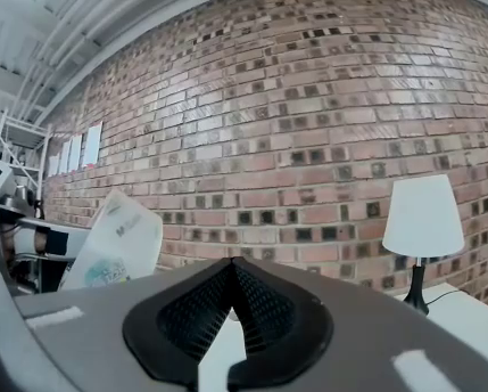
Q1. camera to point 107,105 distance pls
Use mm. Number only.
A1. 860

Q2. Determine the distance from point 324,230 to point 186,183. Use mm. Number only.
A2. 510

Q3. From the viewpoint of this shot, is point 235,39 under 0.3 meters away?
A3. nope

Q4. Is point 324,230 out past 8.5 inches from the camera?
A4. yep

